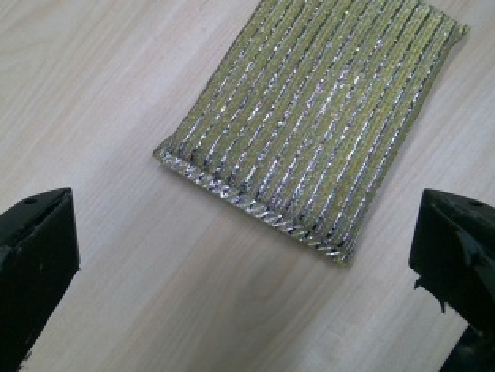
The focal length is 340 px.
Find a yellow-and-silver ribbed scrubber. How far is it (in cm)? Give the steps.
Pixel: (285, 140)
Edge pixels: (229, 50), (400, 142)
Size in the image = sqrt((400 - 229)**2 + (142 - 50)**2) = 194 px
Real size ~ 9.2 cm
Depth = focal length * real size / size in the image = 340 * 9.2 / 194 = 16.1 cm
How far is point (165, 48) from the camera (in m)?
0.177
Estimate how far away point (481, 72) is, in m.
0.161
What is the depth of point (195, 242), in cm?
15.5
